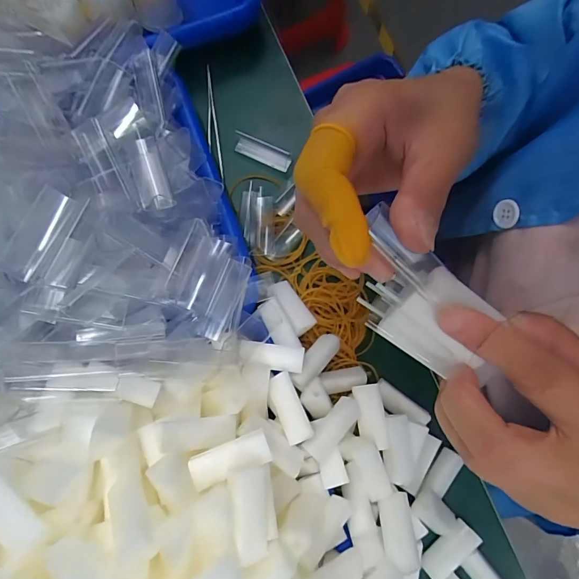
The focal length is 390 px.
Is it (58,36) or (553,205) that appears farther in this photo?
(58,36)

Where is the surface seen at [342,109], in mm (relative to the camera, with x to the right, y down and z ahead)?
(22, -75, 165)

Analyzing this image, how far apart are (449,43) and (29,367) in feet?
1.104

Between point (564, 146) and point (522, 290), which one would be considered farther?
point (522, 290)

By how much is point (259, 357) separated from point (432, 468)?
0.156m

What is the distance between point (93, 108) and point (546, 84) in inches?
12.75

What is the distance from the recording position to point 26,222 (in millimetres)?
239

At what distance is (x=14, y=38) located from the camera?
28.6 cm

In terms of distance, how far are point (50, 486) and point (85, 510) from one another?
0.90 inches

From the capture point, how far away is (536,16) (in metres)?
0.291

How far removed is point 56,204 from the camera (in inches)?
9.46

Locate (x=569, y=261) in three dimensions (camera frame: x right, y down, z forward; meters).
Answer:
(0.175, -0.017, 0.241)

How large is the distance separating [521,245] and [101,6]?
0.382 m

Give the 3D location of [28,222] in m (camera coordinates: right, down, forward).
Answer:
(-0.160, -0.041, 0.239)

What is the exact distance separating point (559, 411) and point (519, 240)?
15.8 cm

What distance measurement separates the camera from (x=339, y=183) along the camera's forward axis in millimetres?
155

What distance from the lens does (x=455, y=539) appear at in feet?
0.895

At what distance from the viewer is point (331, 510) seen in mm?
250

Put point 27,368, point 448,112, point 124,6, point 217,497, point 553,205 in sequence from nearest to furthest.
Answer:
point 448,112 → point 217,497 → point 27,368 → point 553,205 → point 124,6

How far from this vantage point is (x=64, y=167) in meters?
0.248

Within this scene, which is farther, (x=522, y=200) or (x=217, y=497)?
(x=522, y=200)

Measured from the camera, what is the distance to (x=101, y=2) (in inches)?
12.99

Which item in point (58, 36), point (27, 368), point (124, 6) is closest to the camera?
point (27, 368)
